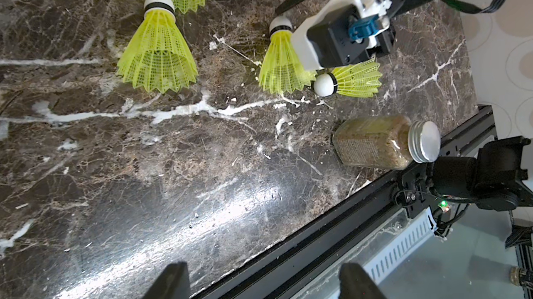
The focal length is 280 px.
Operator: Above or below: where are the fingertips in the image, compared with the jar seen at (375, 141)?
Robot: below
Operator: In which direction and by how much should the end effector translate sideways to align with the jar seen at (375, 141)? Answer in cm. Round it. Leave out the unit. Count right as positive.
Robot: 13
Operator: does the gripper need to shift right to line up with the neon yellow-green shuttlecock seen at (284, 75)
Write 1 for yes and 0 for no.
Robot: 1
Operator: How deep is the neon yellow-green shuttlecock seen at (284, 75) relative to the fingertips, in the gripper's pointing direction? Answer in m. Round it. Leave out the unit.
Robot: 0.25
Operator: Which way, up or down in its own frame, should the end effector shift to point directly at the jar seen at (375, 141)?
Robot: down
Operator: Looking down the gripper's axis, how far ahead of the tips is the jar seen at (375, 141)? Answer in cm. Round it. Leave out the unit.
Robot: 21
